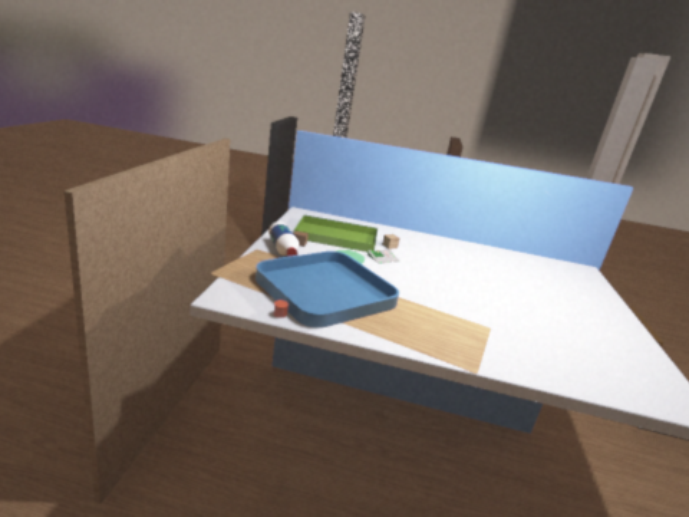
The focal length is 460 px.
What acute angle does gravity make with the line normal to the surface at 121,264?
Approximately 90°.
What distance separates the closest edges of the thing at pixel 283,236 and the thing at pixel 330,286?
Approximately 15 mm.
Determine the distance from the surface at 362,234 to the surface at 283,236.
Approximately 346 mm.
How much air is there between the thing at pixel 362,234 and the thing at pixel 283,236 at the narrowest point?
Approximately 27 mm.
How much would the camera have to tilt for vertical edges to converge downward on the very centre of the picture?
Approximately 67°.
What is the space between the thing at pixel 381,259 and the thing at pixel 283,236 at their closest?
Approximately 213 mm.
